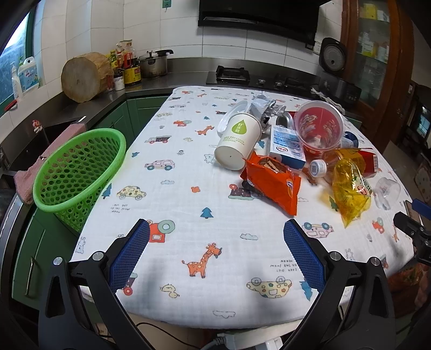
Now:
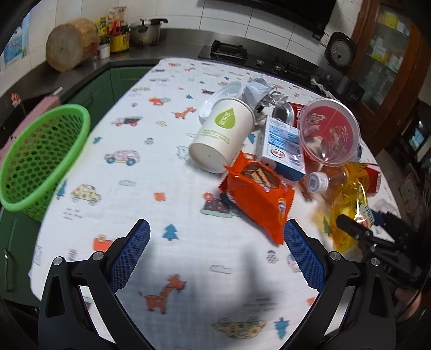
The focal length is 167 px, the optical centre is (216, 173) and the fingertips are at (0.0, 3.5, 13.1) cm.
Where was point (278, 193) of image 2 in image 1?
[286, 175]
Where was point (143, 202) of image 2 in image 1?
[182, 194]
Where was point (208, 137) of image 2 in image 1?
[228, 141]
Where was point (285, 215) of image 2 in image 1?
[294, 194]
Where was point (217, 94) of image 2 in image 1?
[229, 113]
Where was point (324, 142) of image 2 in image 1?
[322, 139]
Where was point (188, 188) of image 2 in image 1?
[216, 182]
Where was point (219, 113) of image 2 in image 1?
[233, 125]
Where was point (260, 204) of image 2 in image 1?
[273, 183]
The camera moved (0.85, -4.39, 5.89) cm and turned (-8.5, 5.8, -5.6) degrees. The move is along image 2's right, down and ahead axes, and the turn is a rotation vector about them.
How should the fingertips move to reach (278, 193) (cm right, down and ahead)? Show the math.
In image 1: (286, 175)
Lens distortion: small
With the camera's turn undone = (286, 175) rotated by (8.5, -5.8, 5.6) degrees = (268, 156)
Parallax in y = 156 − 193 = -37 px
Pixels from centre = 156 − 173 = -17 px
Depth = (focal length × move down − pixels from centre × move ahead) ÷ parallax = (167 × (-4.39) − (-17) × 5.89) ÷ (-37) = (-733.13 − (-100.13)) ÷ (-37) = -633 ÷ (-37) = 17.1 cm
Right of the camera ≈ 6.7 cm
Down from the camera ≈ 2.2 cm
Offset = (right, down, depth) − fingertips = (6.7, 2.2, 17.1) − (0.0, 3.5, 13.1) = (6.7, -1.3, 4.0) cm
If I closed now, would that point be between the fingertips? no
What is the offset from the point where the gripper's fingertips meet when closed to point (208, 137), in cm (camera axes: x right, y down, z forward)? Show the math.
In image 1: (228, 141)
Lens distortion: small
With the camera's turn undone = (228, 141) rotated by (8.5, -5.8, 5.6) degrees = (216, 115)
Parallax in y = 115 − 137 = -22 px
Pixels from centre = 115 − 173 = -58 px
Depth = (focal length × move down − pixels from centre × move ahead) ÷ parallax = (167 × (-4.39) − (-58) × 5.89) ÷ (-22) = (-733.13 − (-341.62)) ÷ (-22) = -391.51 ÷ (-22) = 17.8 cm
Right of the camera = (x − centre x) × depth ÷ focal length = (208 − 216) × 17.8 ÷ 167 = -0.9 cm
Down from the camera = (y − centre y) × depth ÷ focal length = (137 − 173) × 17.8 ÷ 167 = -3.8 cm
Offset = (right, down, depth) − fingertips = (-0.9, -3.8, 17.8) − (0.0, 3.5, 13.1) = (-0.9, -7.3, 4.7) cm
If I closed now, would that point be between the fingertips? no
